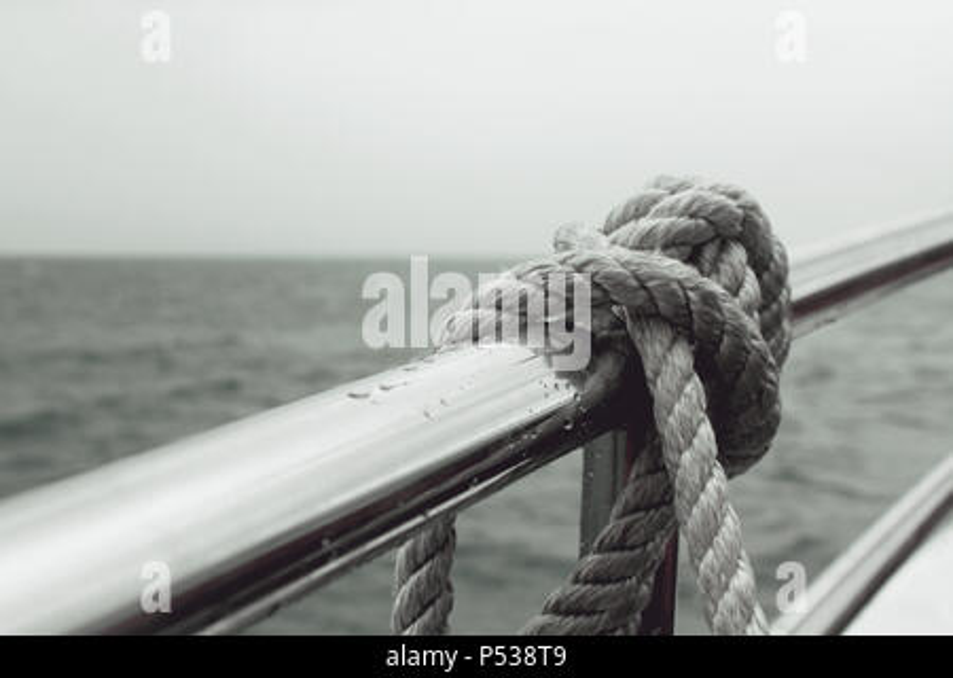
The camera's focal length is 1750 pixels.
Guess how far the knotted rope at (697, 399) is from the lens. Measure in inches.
23.4 inches
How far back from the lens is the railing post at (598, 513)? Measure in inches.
26.2 inches
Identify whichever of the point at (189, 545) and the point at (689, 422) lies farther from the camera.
the point at (689, 422)
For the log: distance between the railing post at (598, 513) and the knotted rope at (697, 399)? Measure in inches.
3.5 inches
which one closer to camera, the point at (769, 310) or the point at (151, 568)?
the point at (151, 568)
